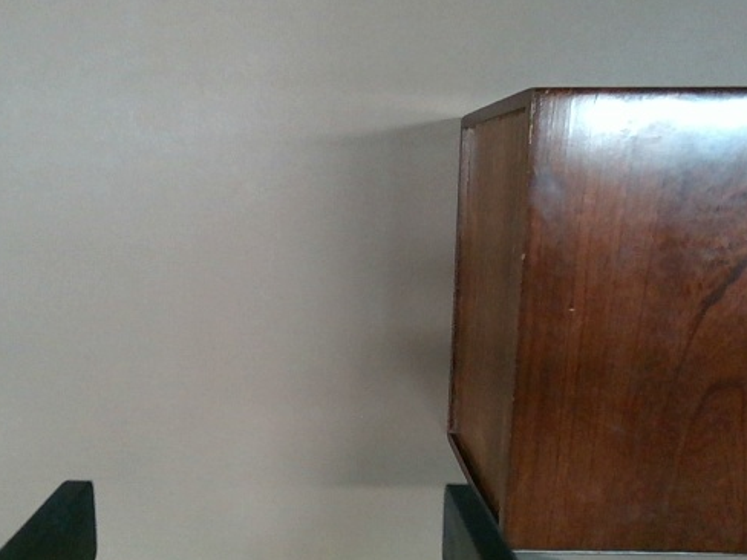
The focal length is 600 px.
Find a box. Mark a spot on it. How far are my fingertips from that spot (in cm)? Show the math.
Where the fingertips would meet: at (269, 515), depth ≈ 16.4 cm
Box: at (639, 315), depth ≈ 41.7 cm
Ahead = object depth − fingertip depth = 41.7 − 16.4 = 25.3 cm
Right of the fingertips ≈ 24.5 cm
Down from the fingertips ≈ -4.5 cm
Total distance = √(ahead² + right² + down²) = √(25.3² + 24.5² + (-4.5)²) = 35.5 cm
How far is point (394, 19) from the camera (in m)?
0.58
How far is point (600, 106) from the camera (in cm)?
39.3
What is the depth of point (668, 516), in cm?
44.4
